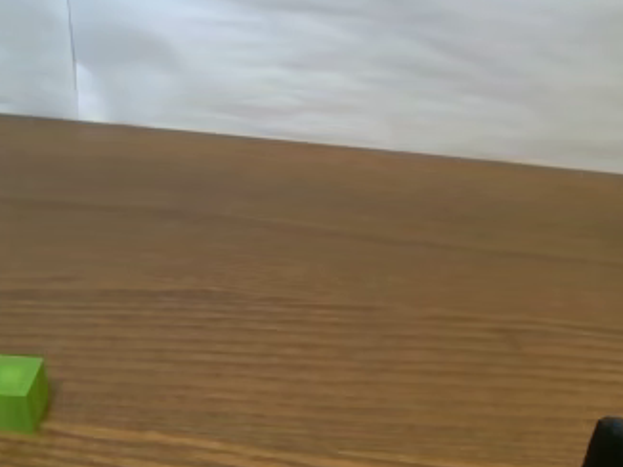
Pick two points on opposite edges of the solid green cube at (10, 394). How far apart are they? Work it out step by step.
Physical span ≈ 3.5 cm
Edges: (9, 429), (13, 356)
Span in the image = √((13 − 9)² + (429 − 356)²) = 73 px
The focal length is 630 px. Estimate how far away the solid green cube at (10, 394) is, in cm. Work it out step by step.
Distance = focal length × physical span / span in the image = 630 × 3.5 / 73 = 30.2 cm
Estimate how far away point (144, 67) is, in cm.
60.9
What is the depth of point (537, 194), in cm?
58.0
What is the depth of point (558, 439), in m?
0.33
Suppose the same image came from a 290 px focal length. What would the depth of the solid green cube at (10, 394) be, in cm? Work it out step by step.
Distance = focal length × physical span / span in the image = 290 × 3.5 / 73 = 13.9 cm
